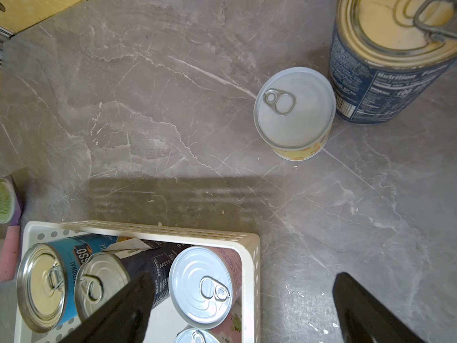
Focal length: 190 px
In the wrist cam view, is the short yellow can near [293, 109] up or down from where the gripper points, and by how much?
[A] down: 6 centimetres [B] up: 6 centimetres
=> B
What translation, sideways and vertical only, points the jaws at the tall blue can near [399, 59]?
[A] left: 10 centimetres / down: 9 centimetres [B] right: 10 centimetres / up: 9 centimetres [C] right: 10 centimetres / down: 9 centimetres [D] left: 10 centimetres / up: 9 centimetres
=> B
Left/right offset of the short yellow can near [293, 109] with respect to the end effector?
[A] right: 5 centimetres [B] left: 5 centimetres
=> A
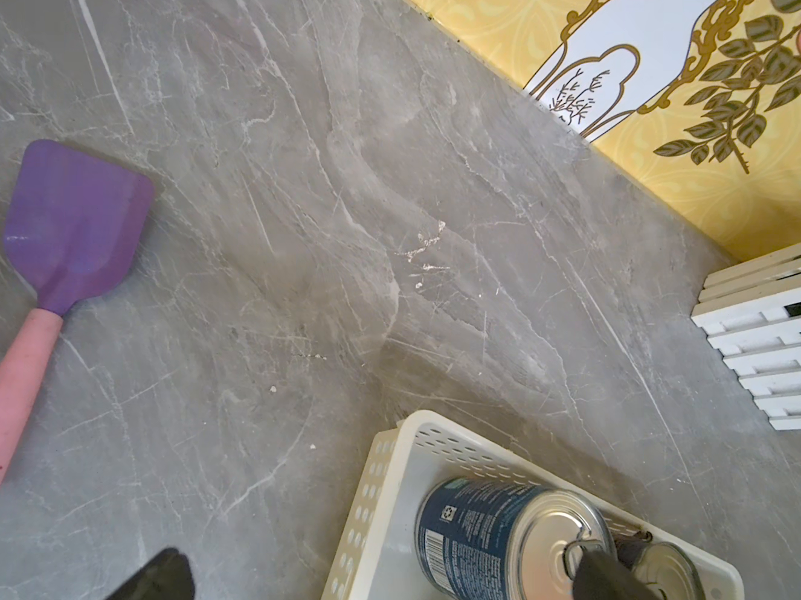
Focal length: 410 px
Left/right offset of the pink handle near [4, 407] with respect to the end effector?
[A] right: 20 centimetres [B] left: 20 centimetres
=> B
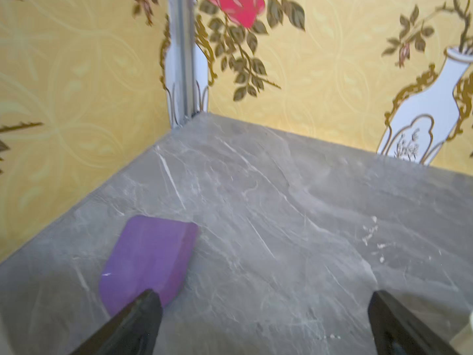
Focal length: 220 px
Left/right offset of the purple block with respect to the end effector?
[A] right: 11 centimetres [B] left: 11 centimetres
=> B
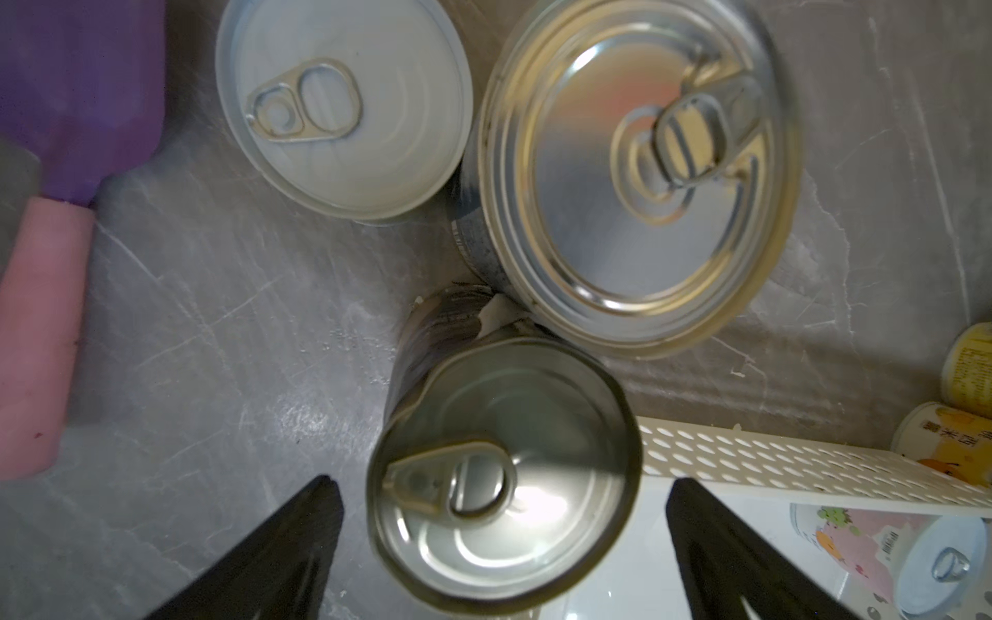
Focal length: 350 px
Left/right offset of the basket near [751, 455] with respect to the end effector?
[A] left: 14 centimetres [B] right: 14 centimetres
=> B
